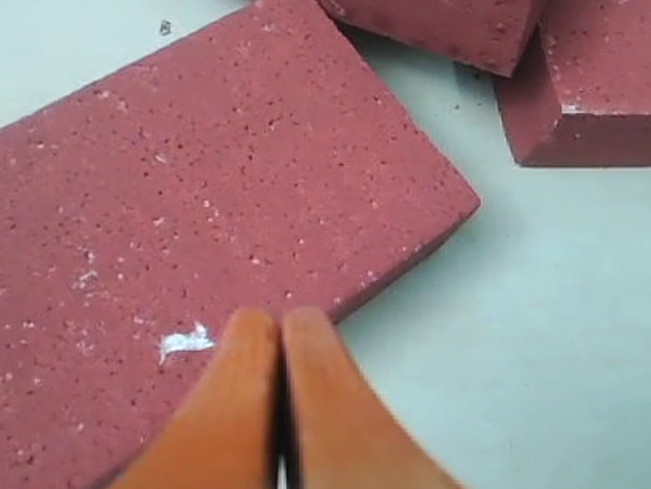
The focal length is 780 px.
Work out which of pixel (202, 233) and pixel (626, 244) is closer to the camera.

pixel (202, 233)

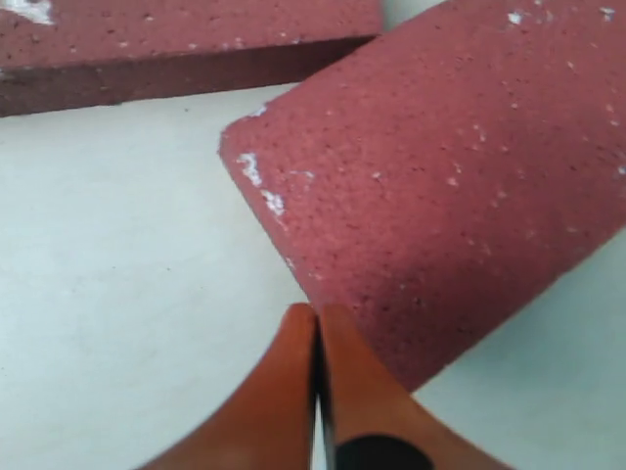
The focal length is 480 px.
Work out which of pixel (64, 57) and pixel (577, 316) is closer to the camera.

pixel (64, 57)

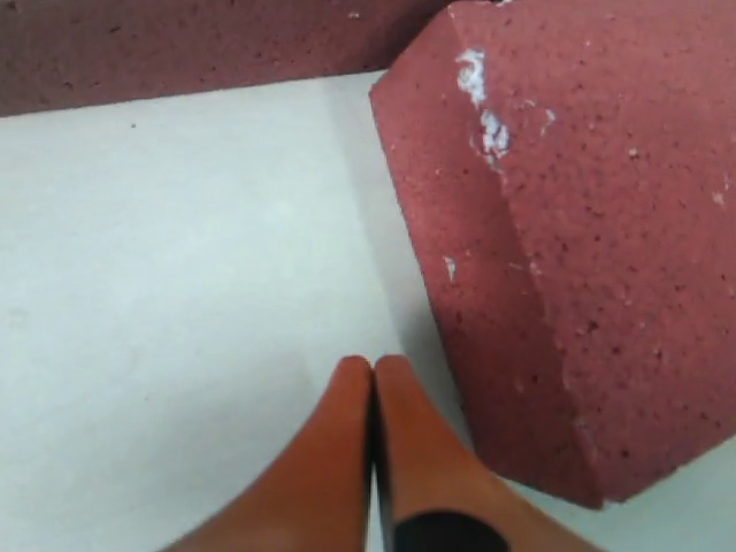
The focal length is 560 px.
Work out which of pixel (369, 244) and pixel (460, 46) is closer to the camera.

pixel (460, 46)

